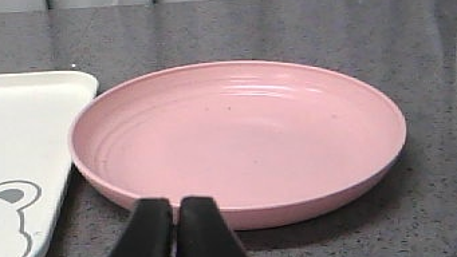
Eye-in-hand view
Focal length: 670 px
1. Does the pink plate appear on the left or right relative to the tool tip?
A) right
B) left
A) right
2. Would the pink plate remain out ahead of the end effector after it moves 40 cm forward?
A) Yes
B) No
B) No
